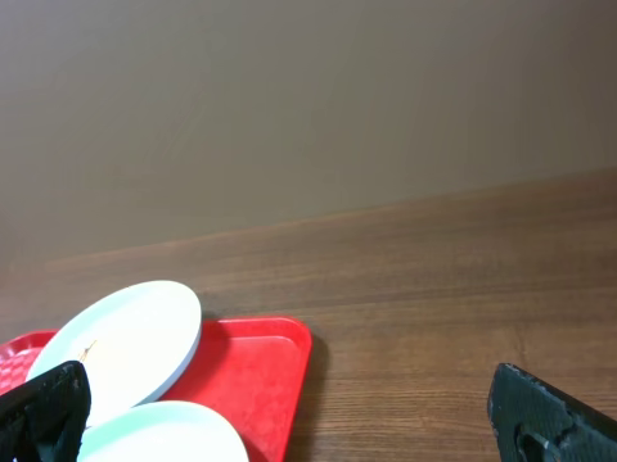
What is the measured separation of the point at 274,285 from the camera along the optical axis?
0.478 meters

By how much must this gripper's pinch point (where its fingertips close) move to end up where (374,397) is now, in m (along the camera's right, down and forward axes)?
(0.053, 0.087, 0.213)

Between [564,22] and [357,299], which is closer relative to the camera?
[357,299]

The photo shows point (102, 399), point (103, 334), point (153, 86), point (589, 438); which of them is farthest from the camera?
point (153, 86)

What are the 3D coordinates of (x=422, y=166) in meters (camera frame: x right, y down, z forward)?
(0.154, -0.088, 0.574)

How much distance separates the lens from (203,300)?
0.485 meters

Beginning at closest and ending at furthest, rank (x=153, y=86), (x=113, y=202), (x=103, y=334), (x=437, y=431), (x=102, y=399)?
1. (x=437, y=431)
2. (x=102, y=399)
3. (x=103, y=334)
4. (x=153, y=86)
5. (x=113, y=202)

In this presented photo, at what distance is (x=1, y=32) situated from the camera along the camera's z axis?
567 millimetres

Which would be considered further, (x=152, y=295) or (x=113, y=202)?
(x=113, y=202)

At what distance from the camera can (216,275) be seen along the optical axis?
21.06 inches

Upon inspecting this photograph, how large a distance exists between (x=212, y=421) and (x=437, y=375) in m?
0.167

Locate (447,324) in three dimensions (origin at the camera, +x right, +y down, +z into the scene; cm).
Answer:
(11.8, 7.9, 35.8)

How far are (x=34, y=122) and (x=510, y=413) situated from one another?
0.747 meters

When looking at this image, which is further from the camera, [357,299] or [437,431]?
[357,299]

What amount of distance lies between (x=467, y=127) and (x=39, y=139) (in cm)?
64.1

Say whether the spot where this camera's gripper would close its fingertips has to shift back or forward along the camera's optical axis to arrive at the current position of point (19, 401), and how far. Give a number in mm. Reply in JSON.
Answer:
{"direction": "back", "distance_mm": 25}

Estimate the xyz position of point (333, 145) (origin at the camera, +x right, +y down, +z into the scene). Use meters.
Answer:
(0.034, -0.118, 0.578)

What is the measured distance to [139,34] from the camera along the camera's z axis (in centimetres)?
54.2

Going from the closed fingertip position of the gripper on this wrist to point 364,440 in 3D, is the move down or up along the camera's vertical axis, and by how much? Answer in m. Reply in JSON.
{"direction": "down", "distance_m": 0.105}

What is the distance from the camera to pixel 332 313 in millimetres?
407

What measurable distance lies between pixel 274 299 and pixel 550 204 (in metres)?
0.333

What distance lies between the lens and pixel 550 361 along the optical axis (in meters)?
0.301

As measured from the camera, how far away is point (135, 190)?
661 mm

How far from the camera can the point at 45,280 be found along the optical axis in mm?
664

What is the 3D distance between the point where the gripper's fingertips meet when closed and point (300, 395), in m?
0.247

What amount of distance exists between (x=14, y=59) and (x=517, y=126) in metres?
0.702

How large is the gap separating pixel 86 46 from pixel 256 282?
40.7 cm
